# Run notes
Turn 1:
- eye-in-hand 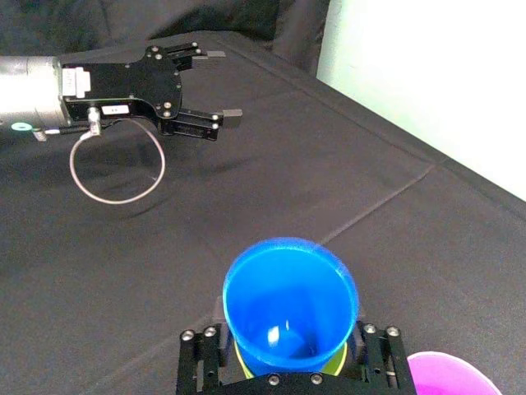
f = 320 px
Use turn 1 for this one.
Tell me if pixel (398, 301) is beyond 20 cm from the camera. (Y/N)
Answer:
Y
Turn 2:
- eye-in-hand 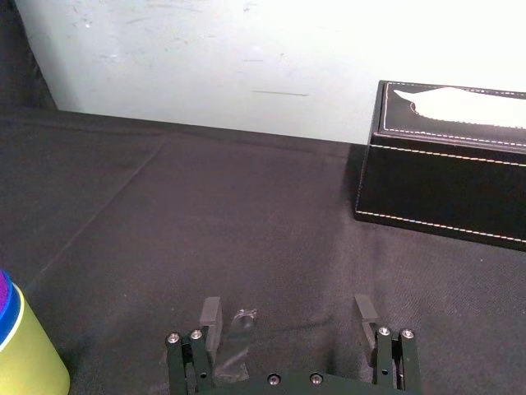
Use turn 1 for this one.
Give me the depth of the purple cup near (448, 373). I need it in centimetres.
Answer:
The camera is 18.4 cm from the purple cup near (448, 373).
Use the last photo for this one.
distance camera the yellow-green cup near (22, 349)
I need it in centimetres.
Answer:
Depth: 15.7 cm.
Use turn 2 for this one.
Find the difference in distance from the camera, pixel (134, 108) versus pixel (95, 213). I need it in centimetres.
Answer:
Roughly 49.7 cm farther from the camera.
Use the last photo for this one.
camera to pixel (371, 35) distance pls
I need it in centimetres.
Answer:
Estimated at 59.0 cm.
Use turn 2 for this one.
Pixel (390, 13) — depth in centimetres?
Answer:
56.0 cm.
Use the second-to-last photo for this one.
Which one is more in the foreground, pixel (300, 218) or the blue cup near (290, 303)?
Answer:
Going with the blue cup near (290, 303).
